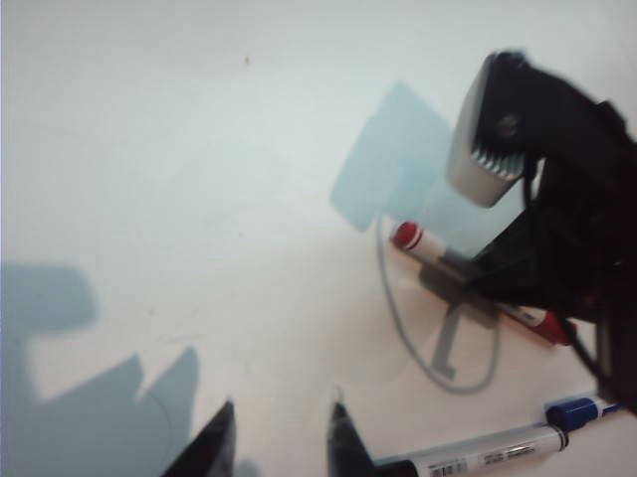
[request] In this image, is the black marker located at 488,448 less than 32 cm from the tips of the fingers?
A. Yes
B. No
[reply] A.
